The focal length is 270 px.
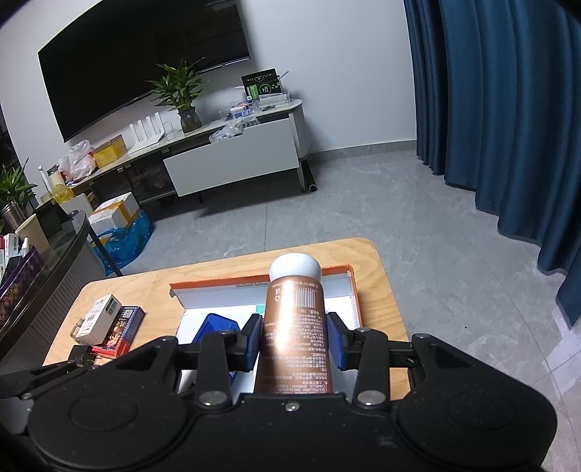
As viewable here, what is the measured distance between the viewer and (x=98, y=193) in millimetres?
1296

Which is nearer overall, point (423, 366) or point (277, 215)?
point (423, 366)

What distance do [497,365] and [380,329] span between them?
54.2 cm

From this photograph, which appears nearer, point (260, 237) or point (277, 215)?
point (260, 237)

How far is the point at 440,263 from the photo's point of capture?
0.832 metres

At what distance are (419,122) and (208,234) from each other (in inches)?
51.46

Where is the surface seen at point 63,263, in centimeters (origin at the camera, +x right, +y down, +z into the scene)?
(-55.6, 2.0, 48.7)

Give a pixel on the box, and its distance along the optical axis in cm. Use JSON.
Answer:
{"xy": [341, 270], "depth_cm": 29.6}

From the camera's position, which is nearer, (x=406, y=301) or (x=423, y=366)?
(x=423, y=366)

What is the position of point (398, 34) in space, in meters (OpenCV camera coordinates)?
(0.606, -1.262, 1.069)

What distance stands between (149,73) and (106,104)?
1.223ft

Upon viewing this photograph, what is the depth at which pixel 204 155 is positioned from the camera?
1.115 meters

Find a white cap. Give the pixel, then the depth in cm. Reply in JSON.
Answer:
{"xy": [295, 267], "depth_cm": 15.0}

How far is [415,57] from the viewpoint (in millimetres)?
1041

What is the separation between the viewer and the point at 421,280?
0.800 meters

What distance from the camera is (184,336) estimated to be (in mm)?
319

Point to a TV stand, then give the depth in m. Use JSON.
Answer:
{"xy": [231, 160], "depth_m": 1.143}

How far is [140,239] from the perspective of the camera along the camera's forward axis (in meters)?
1.286

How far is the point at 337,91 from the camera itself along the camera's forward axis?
1.352m

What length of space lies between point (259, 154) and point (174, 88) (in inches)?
23.80
